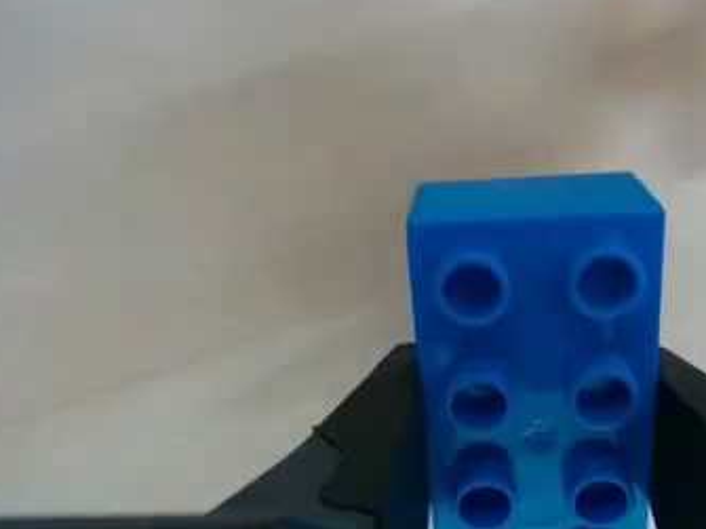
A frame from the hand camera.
The photo places the blue studded block located at (536,393) at a depth of 8.6 centimetres.
Along the camera's viewing axis, pixel (1,304) is 14.0 centimetres out.
The offset in depth of pixel (420,169) relative to pixel (420,490) is 5.7 centimetres.
Looking through the camera, pixel (76,234) is about 13.7 centimetres away.
